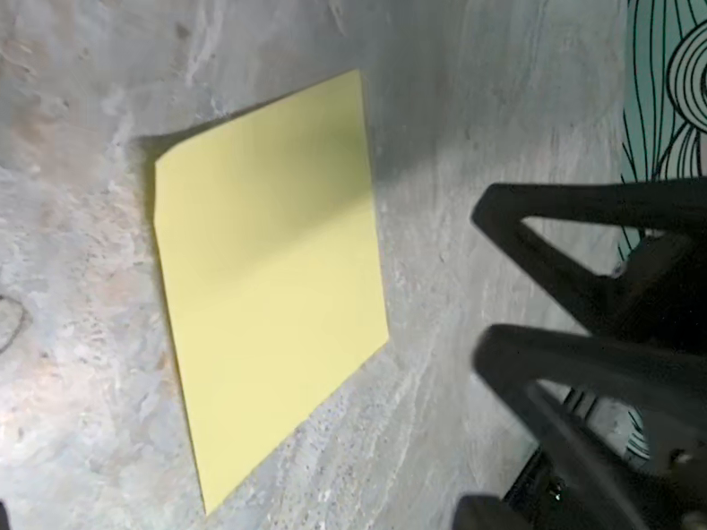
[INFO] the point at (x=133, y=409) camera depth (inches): 7.0
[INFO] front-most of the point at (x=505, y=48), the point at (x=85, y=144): point at (x=85, y=144)
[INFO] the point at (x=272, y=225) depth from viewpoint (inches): 8.6
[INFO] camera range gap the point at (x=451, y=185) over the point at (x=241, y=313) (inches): 5.0
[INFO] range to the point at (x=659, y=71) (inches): 26.3
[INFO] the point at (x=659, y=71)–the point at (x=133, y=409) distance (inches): 25.7
